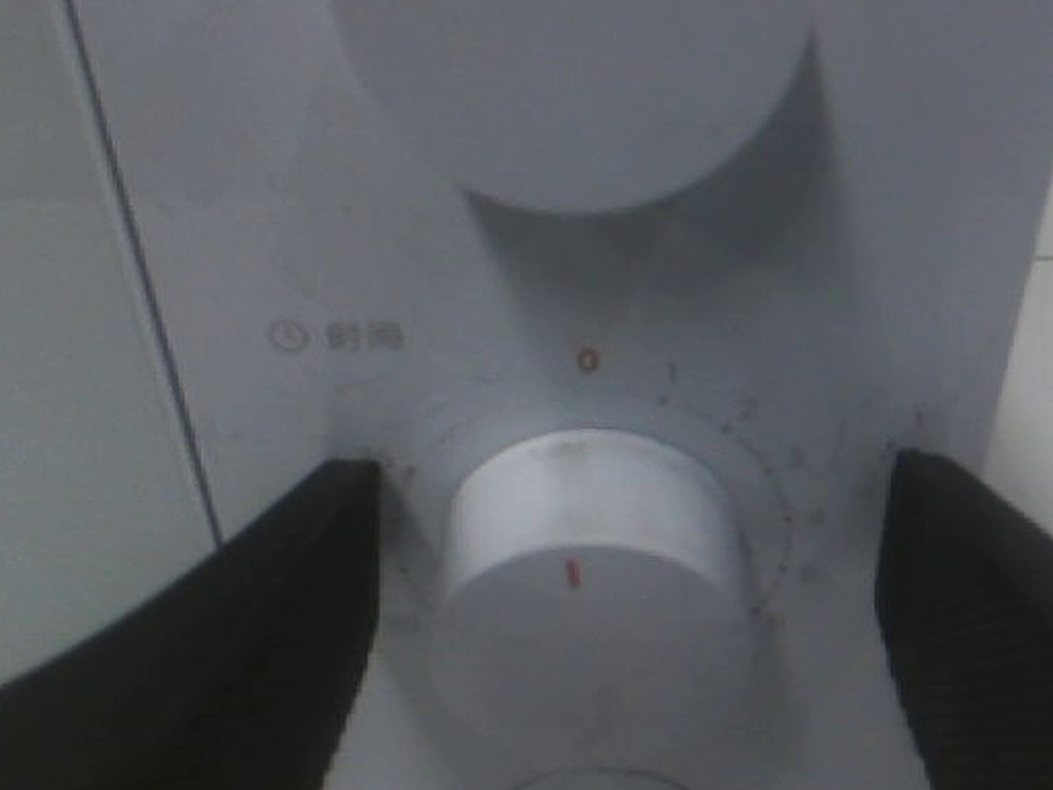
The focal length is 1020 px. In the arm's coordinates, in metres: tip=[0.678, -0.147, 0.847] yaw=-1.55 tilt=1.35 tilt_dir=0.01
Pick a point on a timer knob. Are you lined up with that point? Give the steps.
Timer knob: pixel (577, 583)
Going straight down, the gripper lands at: (631, 530)
Gap right in the picture ≈ -0.006 m
Gap up in the picture ≈ -0.012 m
Picture right, in the arm's axes = (cos(yaw), sin(yaw)) = (cos(-1.55), sin(-1.55)) = (0.021, -1.000)
Picture up, in the arm's axes = (-sin(yaw), cos(yaw)) = (1.000, 0.021)
Move = gap right · picture right + gap up · picture up = -0.006 · (0.021, -1.000) + (-0.012) · (1.000, 0.021) = (-0.012, 0.006) m
New position = tip + move = (0.678, -0.147) + (-0.012, 0.006) = (0.666, -0.141) m
Distance to move = √((-0.012)² + 0.006²) = 0.013 m
Lined up (within 0.02 m)? 0.013 < 0.02, so yes
